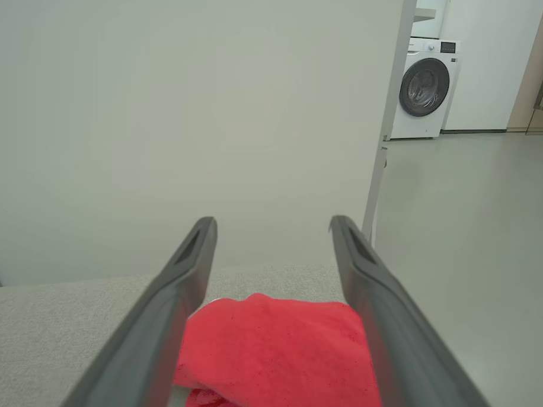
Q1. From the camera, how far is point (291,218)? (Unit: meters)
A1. 0.689 meters

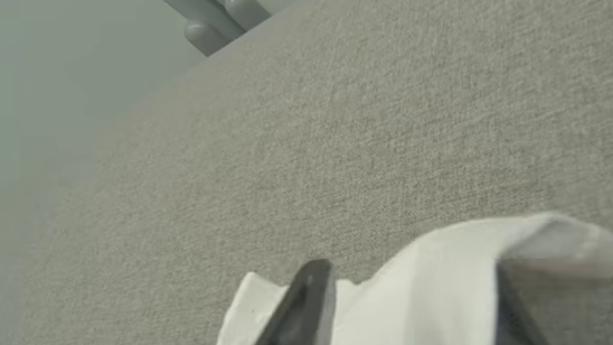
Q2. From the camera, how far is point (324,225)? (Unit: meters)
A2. 0.184 meters

